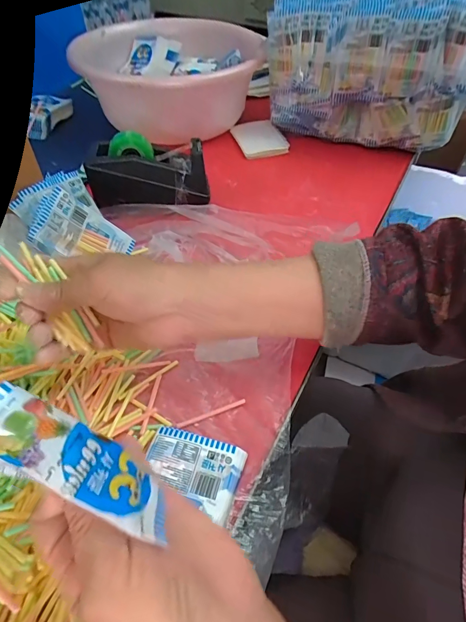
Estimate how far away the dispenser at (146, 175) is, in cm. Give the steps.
Edge pixels: (86, 178), (205, 171)
Actual span ~ 15.1 cm
Apparent span = sqrt((205 - 86)**2 + (178 - 171)**2) = 119 px
Focal length ~ 370 px
Depth = focal length * actual span / apparent span = 370 * 15.1 / 119 = 46.9 cm
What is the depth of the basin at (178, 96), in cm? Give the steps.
Edge pixels: (66, 58), (265, 58)
Actual span ~ 35.2 cm
Apparent span = 265 - 66 = 199 px
Depth = focal length * actual span / apparent span = 370 * 35.2 / 199 = 65.4 cm
